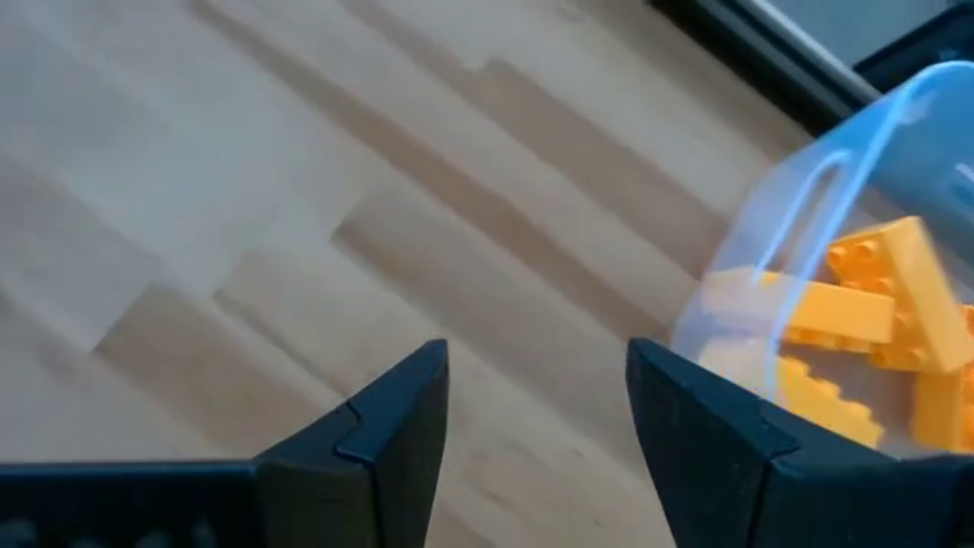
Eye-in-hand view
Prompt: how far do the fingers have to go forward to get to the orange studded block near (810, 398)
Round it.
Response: ~7 cm

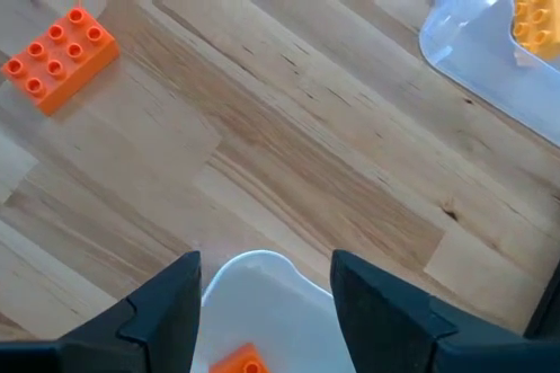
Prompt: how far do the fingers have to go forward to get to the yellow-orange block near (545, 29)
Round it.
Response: ~19 cm

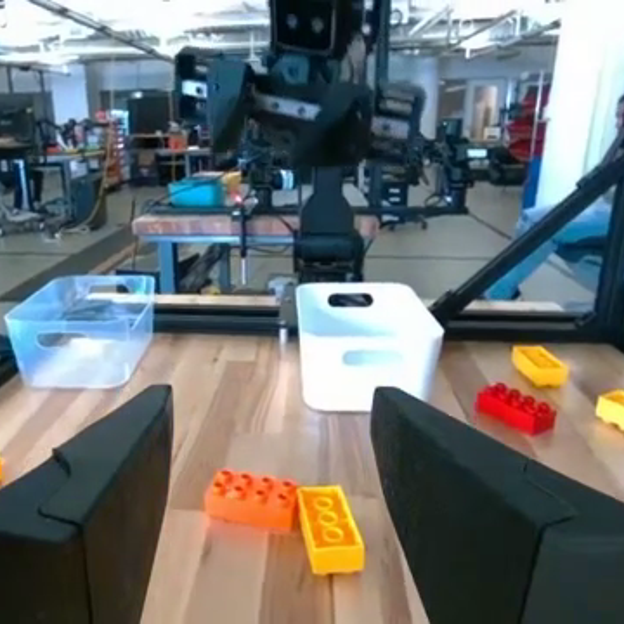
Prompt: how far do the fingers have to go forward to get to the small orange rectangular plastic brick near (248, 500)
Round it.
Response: ~24 cm

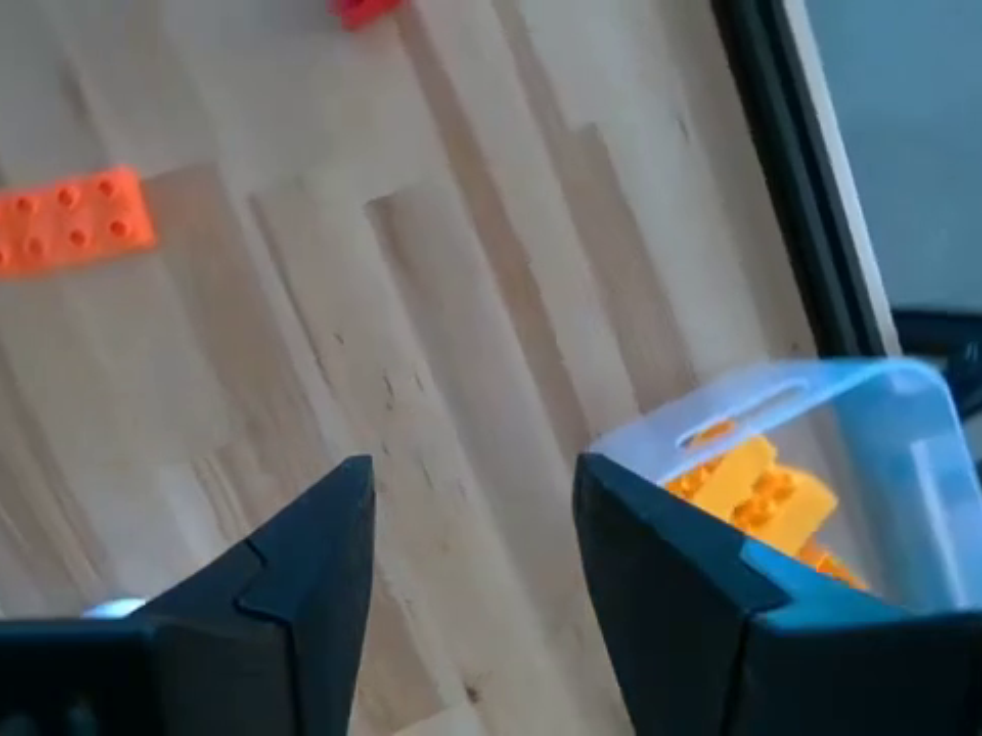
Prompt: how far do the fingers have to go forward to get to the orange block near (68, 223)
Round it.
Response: ~17 cm

